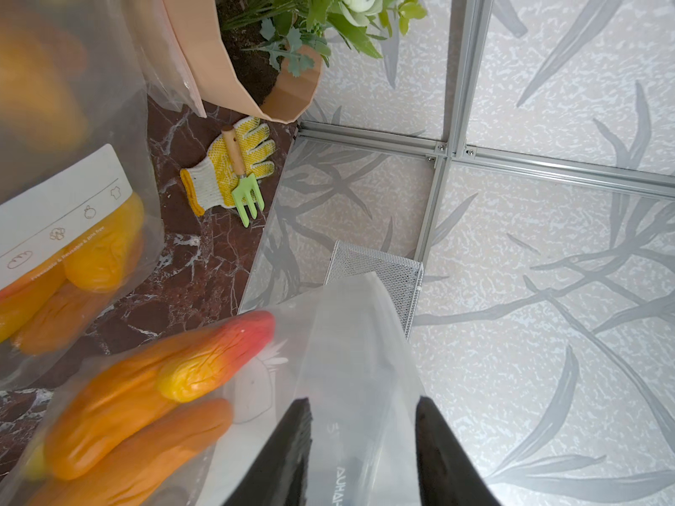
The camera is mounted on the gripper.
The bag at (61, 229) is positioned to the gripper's left.
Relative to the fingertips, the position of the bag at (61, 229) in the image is higher.
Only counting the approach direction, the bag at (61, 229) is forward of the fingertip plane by 14.5 centimetres.
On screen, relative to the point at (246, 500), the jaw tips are higher.
